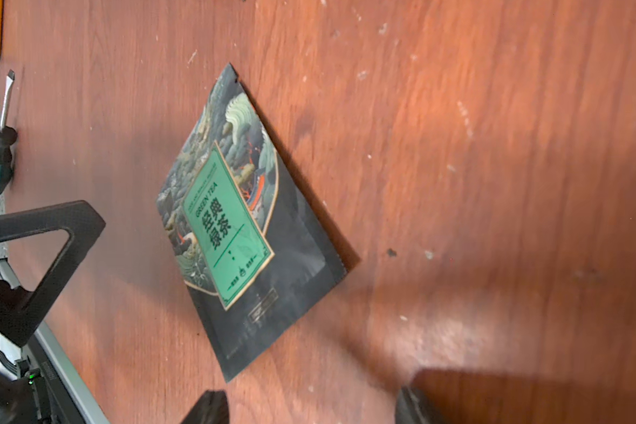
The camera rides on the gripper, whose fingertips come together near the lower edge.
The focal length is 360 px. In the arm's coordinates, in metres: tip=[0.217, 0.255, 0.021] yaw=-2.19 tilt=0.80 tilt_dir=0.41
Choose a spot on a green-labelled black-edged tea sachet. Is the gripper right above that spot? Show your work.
Green-labelled black-edged tea sachet: pixel (258, 258)
Going straight down, the gripper lands at: (352, 386)
Error right in the picture: about -0.041 m
Error up in the picture: about 0.030 m
Picture right, in the arm's axes = (cos(yaw), sin(yaw)) = (cos(-2.19), sin(-2.19)) = (-0.580, -0.814)
Picture up, in the arm's axes = (-sin(yaw), cos(yaw)) = (0.814, -0.580)
Move = error right * picture right + error up * picture up = -0.041 * (-0.580, -0.814) + 0.030 * (0.814, -0.580) = (0.048, 0.016) m
Target = tip + move = (0.217, 0.255) + (0.048, 0.016) = (0.265, 0.271) m
Distance to move = sqrt(0.048^2 + 0.016^2) = 0.051 m
Lined up (within 0.02 m)? 0.051 >= 0.02, so no
